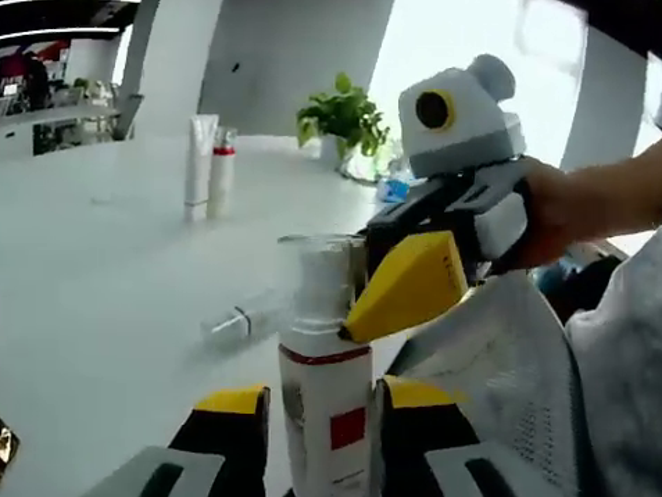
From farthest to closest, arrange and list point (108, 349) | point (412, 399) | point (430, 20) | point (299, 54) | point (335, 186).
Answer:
point (299, 54) → point (430, 20) → point (335, 186) → point (108, 349) → point (412, 399)

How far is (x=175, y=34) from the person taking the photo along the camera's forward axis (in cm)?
194.4

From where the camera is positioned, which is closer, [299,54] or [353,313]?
[353,313]

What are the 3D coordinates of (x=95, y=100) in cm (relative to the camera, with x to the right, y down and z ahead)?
(-378.0, -237.5, 312.6)

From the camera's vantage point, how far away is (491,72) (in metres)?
0.136

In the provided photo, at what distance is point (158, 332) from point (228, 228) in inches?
10.35

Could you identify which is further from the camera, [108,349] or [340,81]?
[340,81]

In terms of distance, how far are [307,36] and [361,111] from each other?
2112mm

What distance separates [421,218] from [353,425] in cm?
11.2

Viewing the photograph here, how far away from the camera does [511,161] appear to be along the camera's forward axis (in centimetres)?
14.4

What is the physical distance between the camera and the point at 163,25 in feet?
5.869

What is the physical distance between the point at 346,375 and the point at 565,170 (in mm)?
2553

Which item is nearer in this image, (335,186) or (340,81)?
(335,186)

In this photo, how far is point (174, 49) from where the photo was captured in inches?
80.19

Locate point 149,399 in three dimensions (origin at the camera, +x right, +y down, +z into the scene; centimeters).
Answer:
(-15.3, 12.8, 19.0)

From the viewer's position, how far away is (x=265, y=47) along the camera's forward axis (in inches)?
103.19

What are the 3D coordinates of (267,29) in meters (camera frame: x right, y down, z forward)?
(-0.698, -2.425, 2.553)

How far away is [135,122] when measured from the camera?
2134 mm

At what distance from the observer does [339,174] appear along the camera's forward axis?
106.8 cm

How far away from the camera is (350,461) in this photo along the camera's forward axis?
0.308 feet

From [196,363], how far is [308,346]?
21.0 cm

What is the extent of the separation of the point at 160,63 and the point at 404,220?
3.012 meters

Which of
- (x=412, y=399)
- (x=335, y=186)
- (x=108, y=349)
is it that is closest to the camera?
(x=412, y=399)
